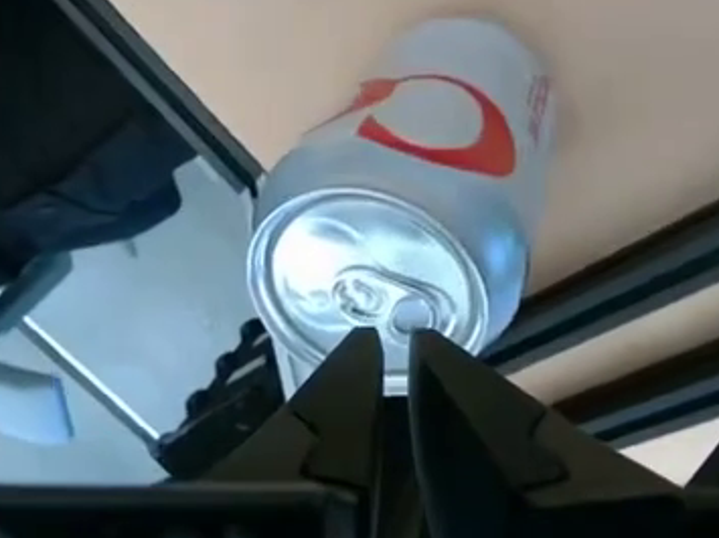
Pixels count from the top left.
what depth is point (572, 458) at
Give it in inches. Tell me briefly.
Estimated at 2.6 inches.
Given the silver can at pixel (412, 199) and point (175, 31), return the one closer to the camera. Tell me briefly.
The nearer one is the silver can at pixel (412, 199).
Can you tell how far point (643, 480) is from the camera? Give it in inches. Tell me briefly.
It's 2.5 inches away.
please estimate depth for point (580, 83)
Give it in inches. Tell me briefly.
Estimated at 7.6 inches.
